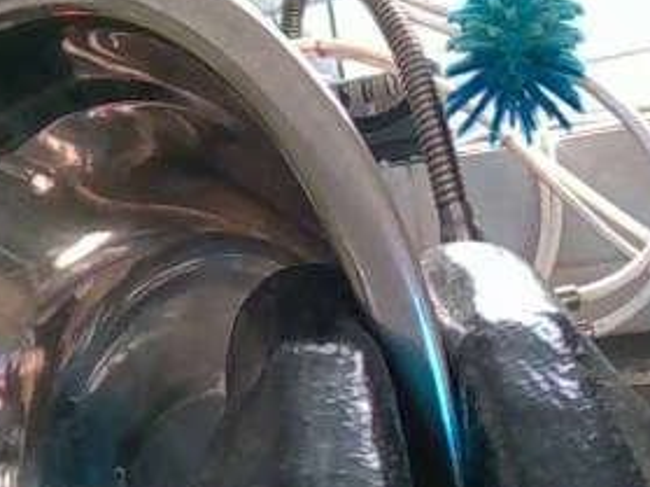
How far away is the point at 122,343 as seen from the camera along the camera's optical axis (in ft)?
0.549

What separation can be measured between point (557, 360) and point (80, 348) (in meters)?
0.119

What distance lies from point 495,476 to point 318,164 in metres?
0.032

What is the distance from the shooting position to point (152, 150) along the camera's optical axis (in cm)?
14.8

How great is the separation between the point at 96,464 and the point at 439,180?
24.4 centimetres

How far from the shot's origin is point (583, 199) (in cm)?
48.1

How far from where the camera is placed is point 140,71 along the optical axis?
129mm

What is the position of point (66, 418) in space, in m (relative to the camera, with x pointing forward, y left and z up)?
(0.171, 0.049, -0.033)

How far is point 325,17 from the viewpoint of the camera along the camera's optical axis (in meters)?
0.552

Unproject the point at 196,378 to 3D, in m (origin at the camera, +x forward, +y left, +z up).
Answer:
(0.160, 0.023, -0.024)

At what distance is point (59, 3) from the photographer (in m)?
0.116

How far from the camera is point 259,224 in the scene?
0.147 m

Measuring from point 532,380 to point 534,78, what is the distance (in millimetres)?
334

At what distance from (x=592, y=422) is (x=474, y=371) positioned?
1.0cm

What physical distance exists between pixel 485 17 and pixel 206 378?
27.8 cm

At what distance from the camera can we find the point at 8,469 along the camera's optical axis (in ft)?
0.564

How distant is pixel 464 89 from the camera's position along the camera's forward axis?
39.5cm

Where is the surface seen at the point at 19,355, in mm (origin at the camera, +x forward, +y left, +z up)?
(171, 58, -21)
